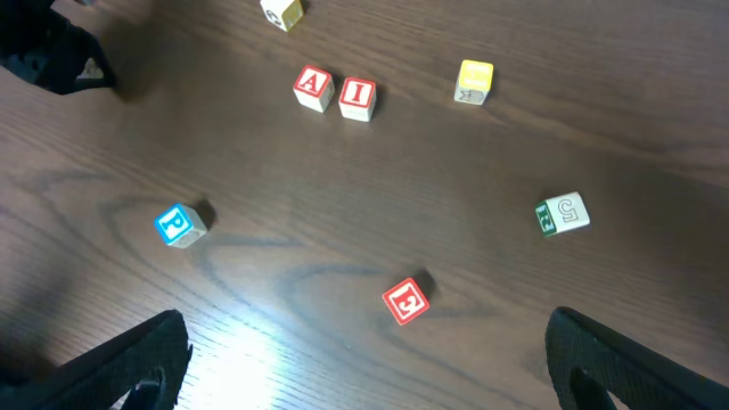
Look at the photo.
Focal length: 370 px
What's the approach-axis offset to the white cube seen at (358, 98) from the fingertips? It's 29.9 centimetres.
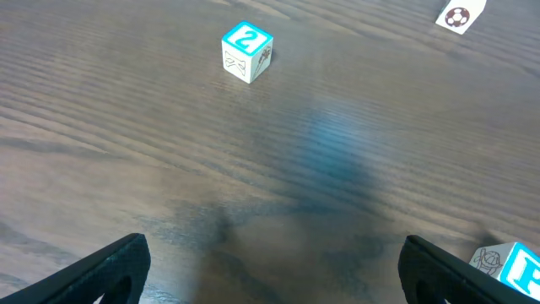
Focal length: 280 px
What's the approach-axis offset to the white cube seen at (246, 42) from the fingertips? It's 15.1 centimetres.
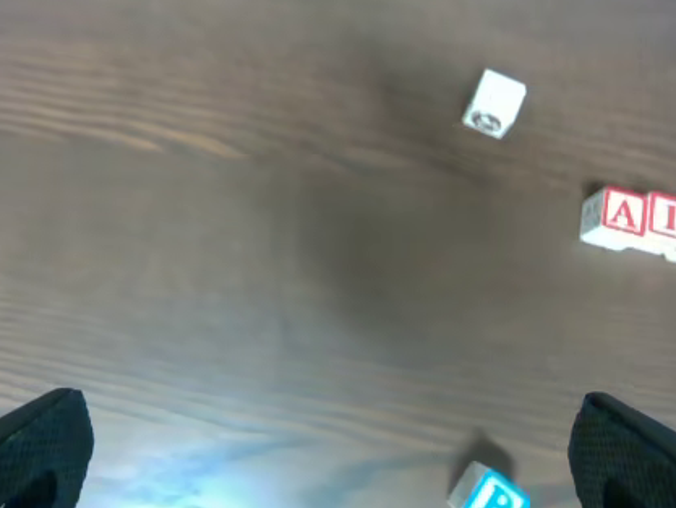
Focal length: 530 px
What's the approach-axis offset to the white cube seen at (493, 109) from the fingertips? It's 29.4 centimetres.
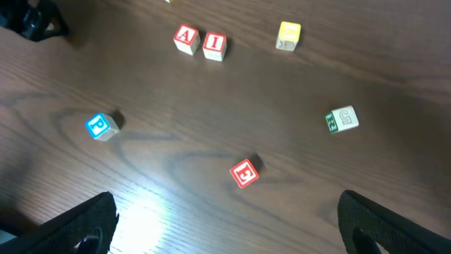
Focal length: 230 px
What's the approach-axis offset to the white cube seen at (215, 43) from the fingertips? It's 29.9 centimetres.
